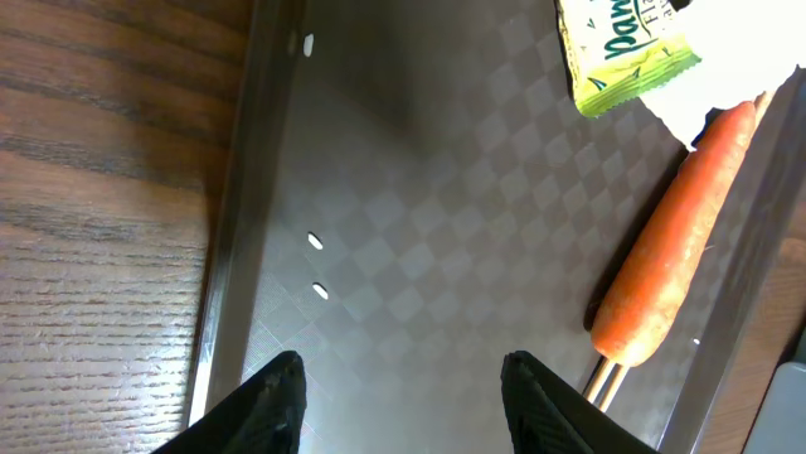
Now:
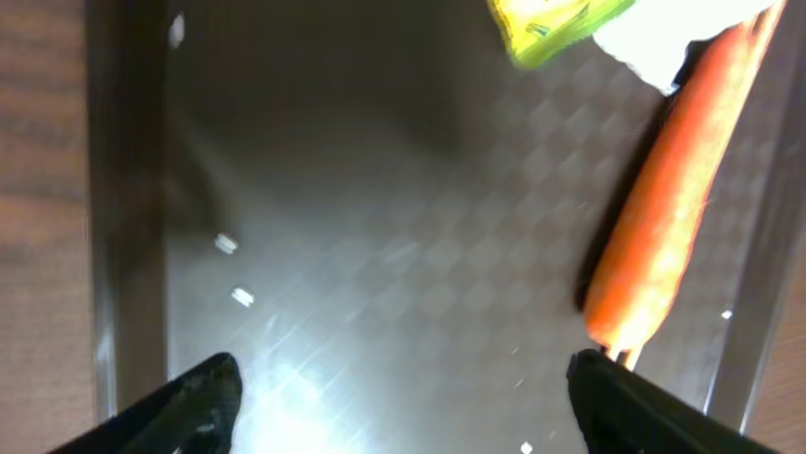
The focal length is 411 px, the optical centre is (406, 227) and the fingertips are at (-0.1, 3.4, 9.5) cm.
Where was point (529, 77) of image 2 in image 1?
[581, 122]
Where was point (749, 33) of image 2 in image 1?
[754, 109]
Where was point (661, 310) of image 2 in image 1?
[662, 334]
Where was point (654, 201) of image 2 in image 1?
[667, 240]
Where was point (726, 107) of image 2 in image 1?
[732, 168]
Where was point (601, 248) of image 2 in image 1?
[614, 276]
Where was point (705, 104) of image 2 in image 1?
[716, 163]
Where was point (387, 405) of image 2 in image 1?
[418, 402]
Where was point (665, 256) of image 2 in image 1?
[671, 288]
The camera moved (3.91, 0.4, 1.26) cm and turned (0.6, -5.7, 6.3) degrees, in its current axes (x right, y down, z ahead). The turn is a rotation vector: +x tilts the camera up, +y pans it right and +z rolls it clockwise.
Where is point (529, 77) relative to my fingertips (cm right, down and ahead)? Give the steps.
Same point in image 1: (581, 122)
Lens distortion: small
Without the rotation = (581, 122) rotated by (-0.6, 5.7, -6.3) degrees = (618, 100)
Parallax in x = 618 − 529 = 89 px
Pixels from centre = 618 − 406 = 212 px
Depth = (focal length × move right − pixels from centre × move ahead) ÷ parallax = (411 × 3.91 − 212 × 1.26) ÷ 89 = (1607.01 − 267.12) ÷ 89 = 1339.89 ÷ 89 = 15.1 cm
Right of the camera = (x − centre x) × depth ÷ focal length = (529 − 406) × 15.1 ÷ 411 = 4.5 cm
Down from the camera = (y − centre y) × depth ÷ focal length = (77 − 227) × 15.1 ÷ 411 = -5.5 cm
Offset = (right, down, depth) − fingertips = (4.5, -5.5, 15.1) − (-0.1, 3.4, 9.5) = (4.6, -8.9, 5.6) cm
Between the fingers? no
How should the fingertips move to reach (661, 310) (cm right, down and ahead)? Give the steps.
Same point in image 1: (662, 334)
Lens distortion: small
Without the rotation = (662, 334) rotated by (-0.6, 5.7, -6.3) degrees = (735, 313)
Parallax in x = 735 − 661 = 74 px
Pixels from centre = 735 − 406 = 329 px
Depth = (focal length × move right − pixels from centre × move ahead) ÷ parallax = (411 × 3.91 − 329 × 1.26) ÷ 74 = (1607.01 − 414.54) ÷ 74 = 1192.47 ÷ 74 = 16.1 cm
Right of the camera ≈ 10.1 cm
Down from the camera ≈ 3.3 cm
Offset = (right, down, depth) − fingertips = (10.1, 3.3, 16.1) − (-0.1, 3.4, 9.5) = (10.2, -0.1, 6.6) cm
Between the fingers? no
